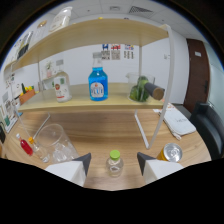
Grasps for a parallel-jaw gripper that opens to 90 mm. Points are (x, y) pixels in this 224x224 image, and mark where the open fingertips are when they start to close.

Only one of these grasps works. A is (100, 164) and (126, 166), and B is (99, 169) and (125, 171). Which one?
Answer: A

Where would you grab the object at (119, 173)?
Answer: [[101, 167], [129, 161]]

